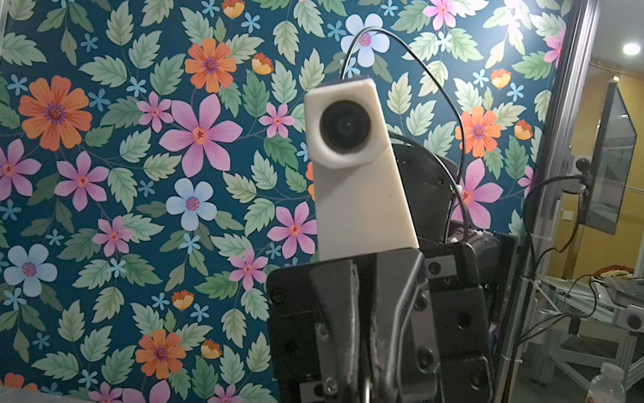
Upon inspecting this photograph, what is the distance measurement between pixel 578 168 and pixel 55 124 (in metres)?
0.945

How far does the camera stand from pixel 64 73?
0.767 meters

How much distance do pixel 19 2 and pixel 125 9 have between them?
0.586ft

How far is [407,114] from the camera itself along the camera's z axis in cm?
73.6

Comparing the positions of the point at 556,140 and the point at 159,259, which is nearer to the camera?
the point at 556,140

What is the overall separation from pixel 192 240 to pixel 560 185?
2.272 ft

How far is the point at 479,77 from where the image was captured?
725 mm

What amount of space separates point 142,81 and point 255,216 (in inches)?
11.75

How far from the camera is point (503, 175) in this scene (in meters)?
0.732

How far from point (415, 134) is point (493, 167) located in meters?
0.163

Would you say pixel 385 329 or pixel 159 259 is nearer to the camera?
pixel 385 329

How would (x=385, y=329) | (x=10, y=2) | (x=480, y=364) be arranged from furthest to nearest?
(x=10, y=2), (x=480, y=364), (x=385, y=329)

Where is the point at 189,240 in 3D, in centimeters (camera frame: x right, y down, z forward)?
(-23.9, 6.8, 77.2)

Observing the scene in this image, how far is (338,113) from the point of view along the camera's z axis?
0.595 feet

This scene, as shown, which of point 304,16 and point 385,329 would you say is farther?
point 304,16

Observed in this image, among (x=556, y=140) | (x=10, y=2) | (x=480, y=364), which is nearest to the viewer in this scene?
(x=480, y=364)

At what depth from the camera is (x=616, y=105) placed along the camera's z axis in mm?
572

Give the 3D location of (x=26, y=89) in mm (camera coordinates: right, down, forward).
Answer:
(-510, -183, 772)

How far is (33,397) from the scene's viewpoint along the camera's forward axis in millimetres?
701

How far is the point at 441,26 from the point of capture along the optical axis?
72.3 cm

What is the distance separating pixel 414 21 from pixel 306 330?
67.3 centimetres

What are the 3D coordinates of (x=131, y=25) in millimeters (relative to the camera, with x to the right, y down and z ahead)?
(-328, -289, 756)

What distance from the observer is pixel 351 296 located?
0.148 metres
